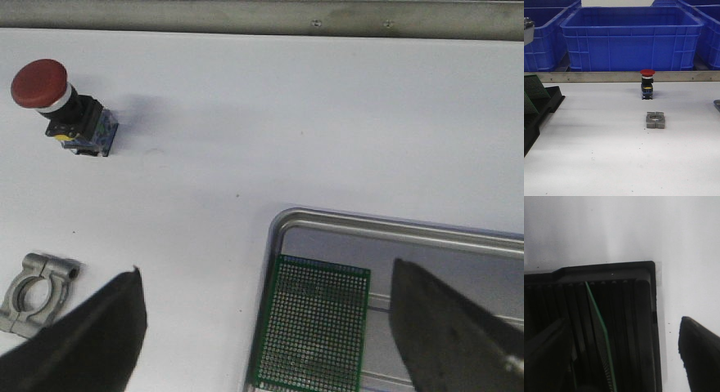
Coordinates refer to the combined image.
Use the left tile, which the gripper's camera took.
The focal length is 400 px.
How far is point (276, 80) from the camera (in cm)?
32.4
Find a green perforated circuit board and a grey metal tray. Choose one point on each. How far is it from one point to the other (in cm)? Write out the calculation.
Green perforated circuit board: pixel (315, 322), depth ≈ 24.4 cm
Grey metal tray: pixel (393, 232), depth ≈ 25.9 cm
Difference across the image ≈ 7.5 cm
Depth difference = 25.9 − 24.4 = 1.5 cm
Distance = √(difference across the image² + depth difference²) = √(7.5² + 1.5²) = 7.6 cm
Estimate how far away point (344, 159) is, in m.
0.288
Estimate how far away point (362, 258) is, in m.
0.257
